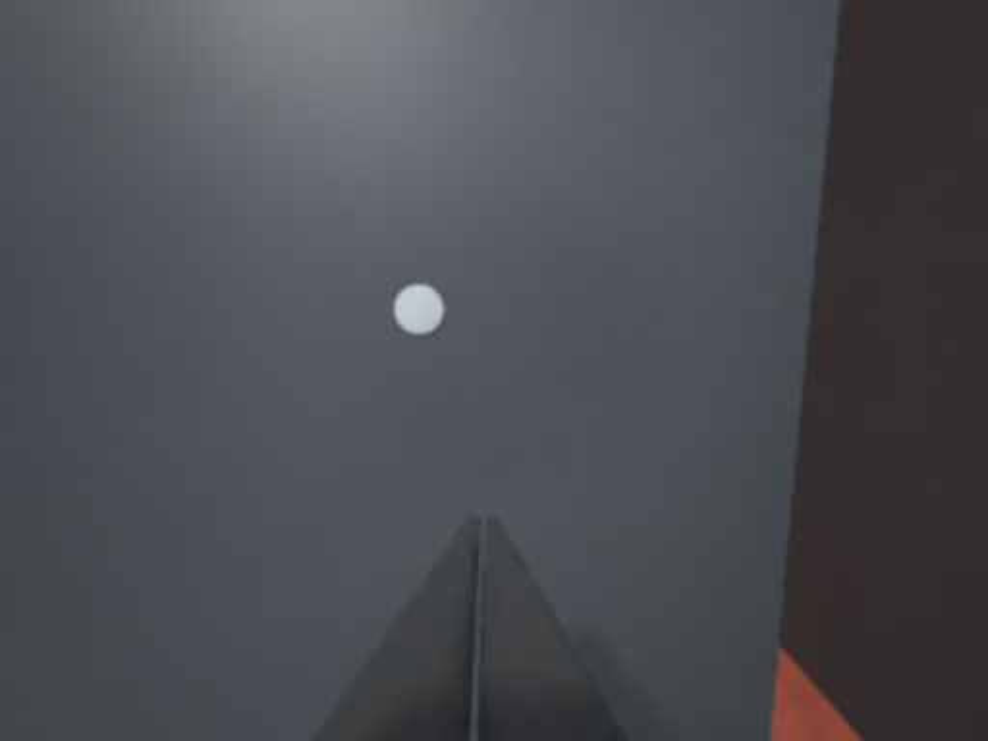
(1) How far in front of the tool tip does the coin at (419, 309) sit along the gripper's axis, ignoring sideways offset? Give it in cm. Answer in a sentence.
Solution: The approach-axis offset between the TCP and the coin at (419, 309) is 10.0 cm.
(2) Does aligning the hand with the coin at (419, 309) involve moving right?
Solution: No
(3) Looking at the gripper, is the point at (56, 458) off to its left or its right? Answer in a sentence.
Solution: In the photo, the point at (56, 458) is found to the left of the gripper.
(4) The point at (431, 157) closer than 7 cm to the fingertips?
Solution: No
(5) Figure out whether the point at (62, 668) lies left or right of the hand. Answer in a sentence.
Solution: To reach the point at (62, 668), the hand has to go left.
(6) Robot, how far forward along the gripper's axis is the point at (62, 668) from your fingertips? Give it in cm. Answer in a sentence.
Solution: Moving straight along its axis, the tool tip reaches the level of the point at (62, 668) after 10.3 cm.
